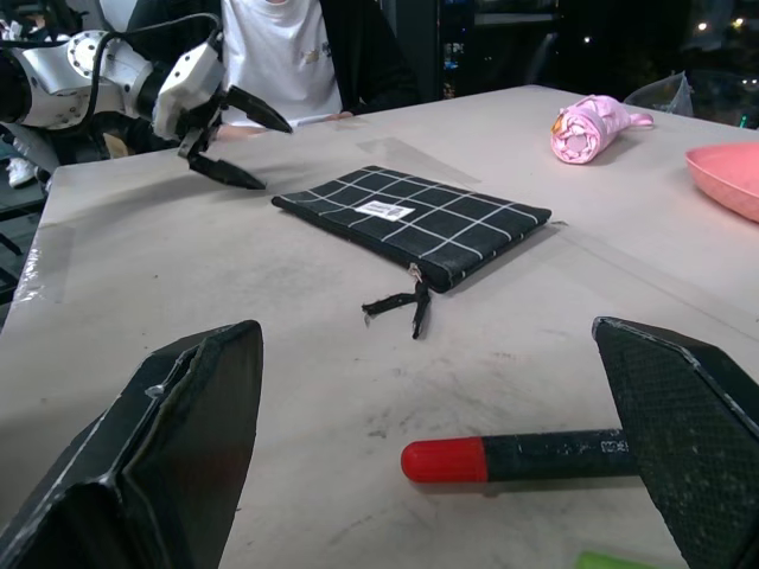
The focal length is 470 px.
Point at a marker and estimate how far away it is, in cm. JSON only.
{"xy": [573, 453], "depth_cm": 18.8}
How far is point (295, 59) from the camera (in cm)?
88.8
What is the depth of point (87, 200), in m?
0.49
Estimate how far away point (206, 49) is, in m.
0.42
